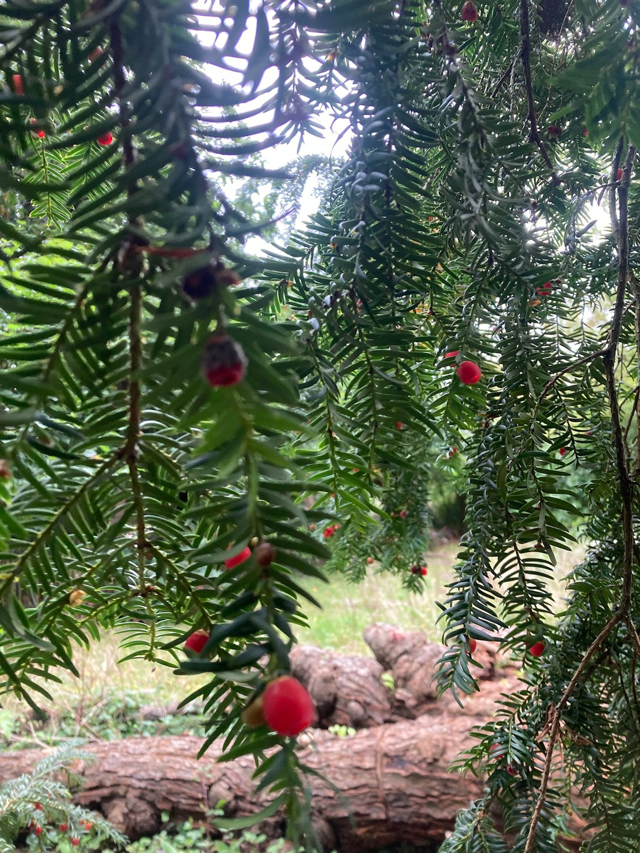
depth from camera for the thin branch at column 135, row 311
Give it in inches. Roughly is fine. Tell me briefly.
Roughly 9in from the viewpoint.
